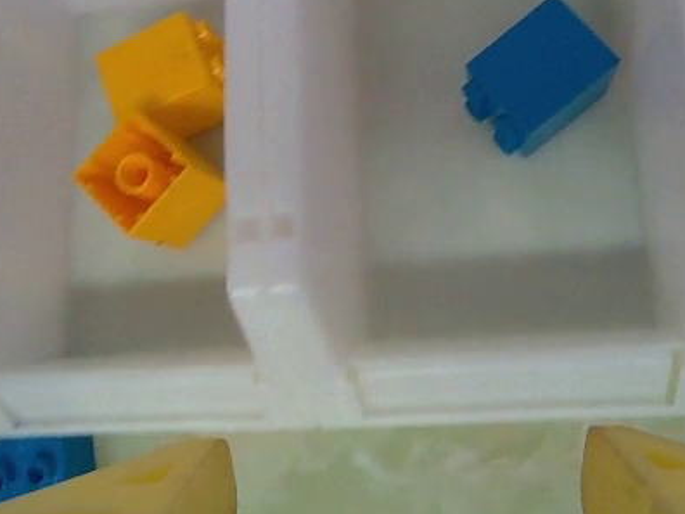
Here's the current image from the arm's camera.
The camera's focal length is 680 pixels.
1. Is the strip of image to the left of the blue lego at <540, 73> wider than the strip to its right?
yes
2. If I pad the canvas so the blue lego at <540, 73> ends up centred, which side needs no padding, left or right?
left
